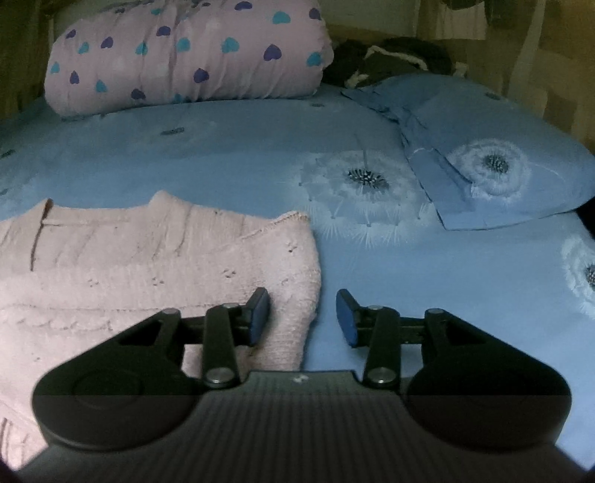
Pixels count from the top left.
A straight line from the surface at column 467, row 105 to the sweater located at column 148, row 267 would be 58.2 cm long.
The depth at the bare sheet located at column 446, row 297 is 16.8 cm.
From the camera's viewpoint, the closer of the surface at column 491, row 190 and the sweater located at column 148, row 267 is the sweater located at column 148, row 267.
The extra depth of the surface at column 166, row 268 over the surface at column 422, row 418 is 13.6 cm.
A string stretched from the surface at column 491, row 190 to the bare sheet located at column 446, row 297 would measure 16.7 cm.
A straight line from the surface at column 422, row 418 to the surface at column 259, row 284 would be 13.5 cm long.
